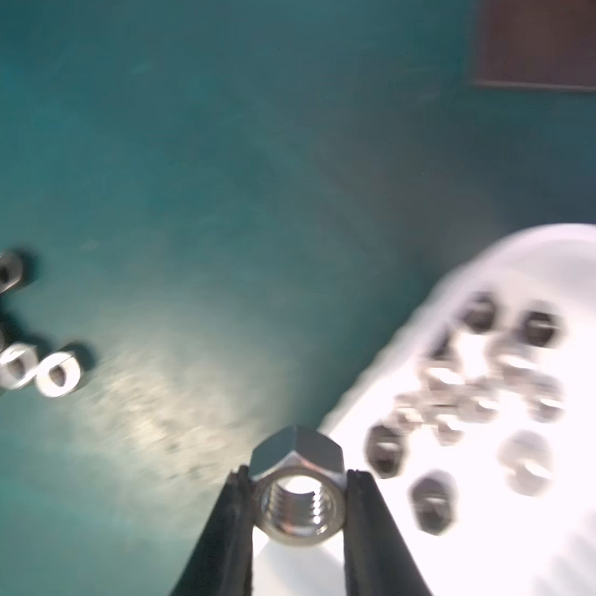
Q: In a camera frame with z pointing forward, is the z-offset from the silver nut at (297, 466) to the dull black nut at (480, 316) positive or negative?
A: positive
Q: If the wrist camera rolled 180 degrees about its lens axis, on which side of the silver nut at (297, 466) would the dull black nut at (480, 316) appear, left or right?
A: left
Q: If the arm must approach the silver nut at (297, 466) from the side without crossing over the dull black nut at (480, 316) in the image, should it come from the right or left?
A: left
Q: Making a collage where they overlap and the real depth order is kept, which of the silver nut at (297, 466) or the dull black nut at (480, 316) goes in front?
A: the silver nut
